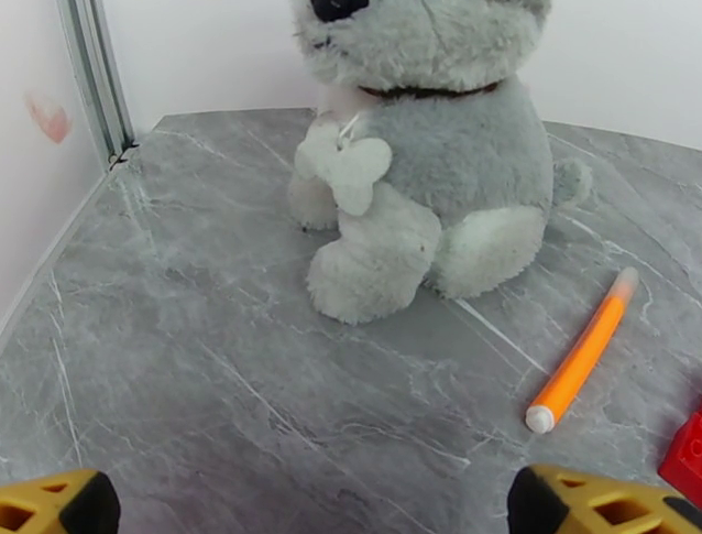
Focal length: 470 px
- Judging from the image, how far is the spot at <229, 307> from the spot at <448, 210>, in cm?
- Approx. 12.9 cm.
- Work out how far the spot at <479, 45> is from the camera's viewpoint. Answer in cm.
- Approx. 15.1 cm.
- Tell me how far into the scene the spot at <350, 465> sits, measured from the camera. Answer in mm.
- Approx. 186 mm.
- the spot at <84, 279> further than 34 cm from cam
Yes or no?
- No.
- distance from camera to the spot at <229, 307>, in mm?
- Approx. 252 mm.
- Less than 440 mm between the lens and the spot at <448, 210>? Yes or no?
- Yes.
